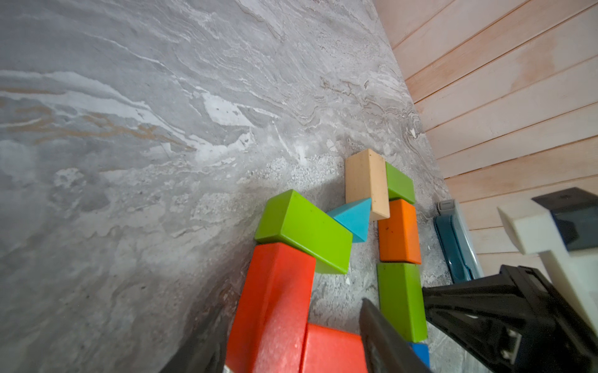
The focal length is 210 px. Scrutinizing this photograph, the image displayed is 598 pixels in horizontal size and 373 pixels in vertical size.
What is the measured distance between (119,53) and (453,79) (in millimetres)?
542

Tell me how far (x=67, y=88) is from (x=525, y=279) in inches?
13.71

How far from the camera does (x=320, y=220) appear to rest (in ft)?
0.436

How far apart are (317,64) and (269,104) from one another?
0.315 feet

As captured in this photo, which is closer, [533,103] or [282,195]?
[282,195]

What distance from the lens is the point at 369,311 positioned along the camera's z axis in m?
0.083

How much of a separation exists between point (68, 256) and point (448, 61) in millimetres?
587

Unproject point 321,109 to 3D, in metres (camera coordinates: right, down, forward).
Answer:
(0.028, -0.077, 0.211)

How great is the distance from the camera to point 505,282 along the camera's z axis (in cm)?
19.0

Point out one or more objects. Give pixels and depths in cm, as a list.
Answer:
- top red brick (274,307): 9.9 cm

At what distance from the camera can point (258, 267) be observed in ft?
0.366

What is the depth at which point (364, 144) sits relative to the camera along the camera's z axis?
0.252m

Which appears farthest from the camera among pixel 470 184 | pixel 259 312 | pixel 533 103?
pixel 470 184

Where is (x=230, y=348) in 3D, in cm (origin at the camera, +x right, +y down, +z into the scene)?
(-3.0, 7.1, 10.0)

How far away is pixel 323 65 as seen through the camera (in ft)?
0.761

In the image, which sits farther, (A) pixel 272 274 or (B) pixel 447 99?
(B) pixel 447 99

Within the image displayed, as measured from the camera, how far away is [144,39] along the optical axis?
0.118 meters

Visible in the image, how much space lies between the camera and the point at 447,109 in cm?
44.9
